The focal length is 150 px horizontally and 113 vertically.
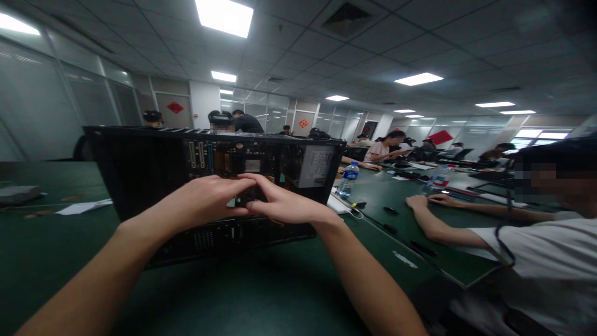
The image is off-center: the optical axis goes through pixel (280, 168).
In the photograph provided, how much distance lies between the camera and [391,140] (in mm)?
1984

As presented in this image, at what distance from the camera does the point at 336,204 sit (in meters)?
0.591

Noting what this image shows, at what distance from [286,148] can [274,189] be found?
22.4cm

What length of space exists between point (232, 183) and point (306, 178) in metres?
0.185

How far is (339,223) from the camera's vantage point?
0.213 metres

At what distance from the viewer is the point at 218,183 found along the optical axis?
20.6 centimetres

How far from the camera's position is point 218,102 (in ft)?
15.989

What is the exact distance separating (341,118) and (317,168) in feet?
27.171

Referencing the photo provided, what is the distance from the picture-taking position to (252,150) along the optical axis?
413 mm

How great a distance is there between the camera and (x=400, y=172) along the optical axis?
1.369 metres

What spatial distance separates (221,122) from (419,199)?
50.69 inches

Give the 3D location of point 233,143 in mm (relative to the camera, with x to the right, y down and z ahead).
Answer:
(-126, -90, 392)

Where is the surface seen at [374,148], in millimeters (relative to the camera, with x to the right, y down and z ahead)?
(1360, -382, 2099)

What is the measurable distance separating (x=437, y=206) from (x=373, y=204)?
353 mm

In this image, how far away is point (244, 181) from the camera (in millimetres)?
227

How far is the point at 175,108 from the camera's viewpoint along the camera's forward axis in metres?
4.890

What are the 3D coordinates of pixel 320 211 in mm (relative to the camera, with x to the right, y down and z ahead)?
(58, 82, 209)
